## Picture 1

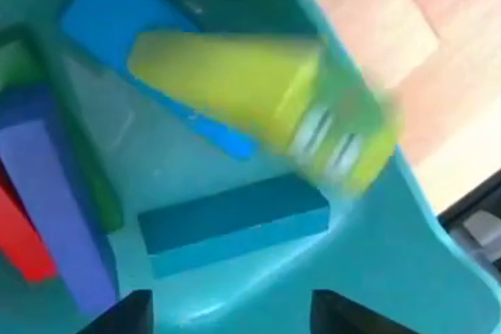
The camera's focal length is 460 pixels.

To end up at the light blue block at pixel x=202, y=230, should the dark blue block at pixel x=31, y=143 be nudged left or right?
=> Right
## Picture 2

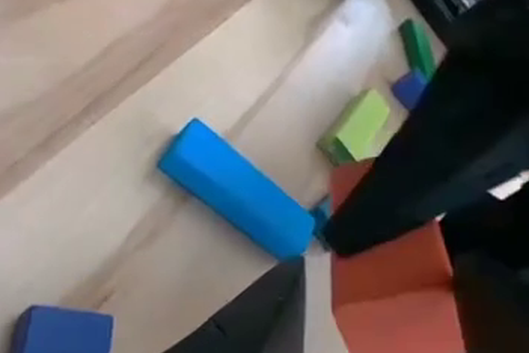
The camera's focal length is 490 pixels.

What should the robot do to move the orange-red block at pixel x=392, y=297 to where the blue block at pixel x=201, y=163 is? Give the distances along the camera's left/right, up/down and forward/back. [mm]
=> Left: 68mm; up: 36mm; forward: 91mm
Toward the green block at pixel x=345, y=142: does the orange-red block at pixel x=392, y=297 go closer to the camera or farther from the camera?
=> Farther
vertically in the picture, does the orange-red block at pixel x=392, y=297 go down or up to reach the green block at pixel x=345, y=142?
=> Up
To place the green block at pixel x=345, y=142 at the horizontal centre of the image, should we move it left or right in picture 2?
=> Left
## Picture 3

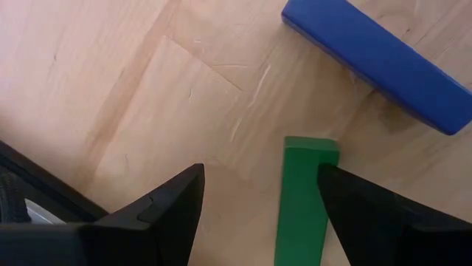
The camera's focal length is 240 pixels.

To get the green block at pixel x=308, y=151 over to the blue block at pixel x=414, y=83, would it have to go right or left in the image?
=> Right
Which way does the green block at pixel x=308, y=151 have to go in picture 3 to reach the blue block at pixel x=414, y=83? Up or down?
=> Up
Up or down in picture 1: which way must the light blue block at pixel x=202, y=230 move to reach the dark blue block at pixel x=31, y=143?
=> Up
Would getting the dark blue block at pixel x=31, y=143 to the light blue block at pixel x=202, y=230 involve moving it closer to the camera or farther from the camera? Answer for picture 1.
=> Farther
